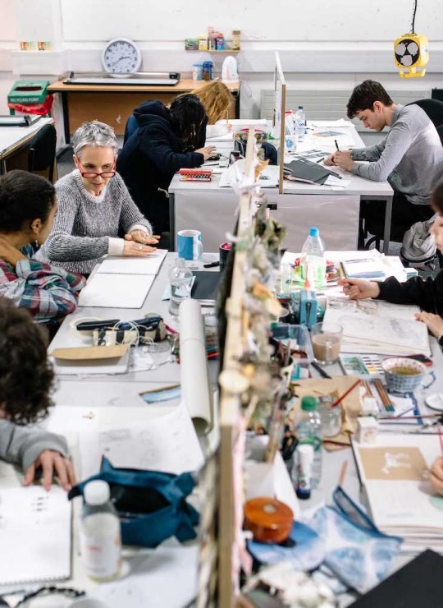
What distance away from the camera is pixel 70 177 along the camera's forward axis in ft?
9.35

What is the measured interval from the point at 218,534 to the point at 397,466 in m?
0.65

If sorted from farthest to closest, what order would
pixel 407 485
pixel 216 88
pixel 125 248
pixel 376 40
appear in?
pixel 376 40 > pixel 216 88 > pixel 125 248 > pixel 407 485

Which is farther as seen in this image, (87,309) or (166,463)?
(87,309)

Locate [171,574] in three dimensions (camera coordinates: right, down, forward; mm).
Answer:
(-89, 483, 1251)

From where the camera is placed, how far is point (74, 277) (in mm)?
2395

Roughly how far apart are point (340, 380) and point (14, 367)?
0.87 metres

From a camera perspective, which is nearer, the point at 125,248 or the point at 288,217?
the point at 125,248

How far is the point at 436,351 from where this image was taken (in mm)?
2066

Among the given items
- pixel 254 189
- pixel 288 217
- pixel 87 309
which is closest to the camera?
pixel 254 189

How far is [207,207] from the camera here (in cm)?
351

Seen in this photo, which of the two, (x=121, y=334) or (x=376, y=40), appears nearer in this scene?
(x=121, y=334)

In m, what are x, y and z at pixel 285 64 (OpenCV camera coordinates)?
(0.59, -2.20, 6.43)

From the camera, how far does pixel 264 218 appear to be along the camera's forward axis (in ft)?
6.31

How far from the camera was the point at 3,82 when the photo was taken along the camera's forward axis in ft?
21.9

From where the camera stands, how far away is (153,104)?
12.1ft

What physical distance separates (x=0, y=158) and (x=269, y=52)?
3.19 metres

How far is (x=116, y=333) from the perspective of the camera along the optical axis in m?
2.08

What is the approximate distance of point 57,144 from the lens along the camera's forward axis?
6.68 metres

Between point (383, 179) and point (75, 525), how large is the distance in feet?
8.91

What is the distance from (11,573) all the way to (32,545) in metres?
0.07

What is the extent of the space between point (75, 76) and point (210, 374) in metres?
5.35

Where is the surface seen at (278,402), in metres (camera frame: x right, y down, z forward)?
(0.12, 0.21, 1.52)
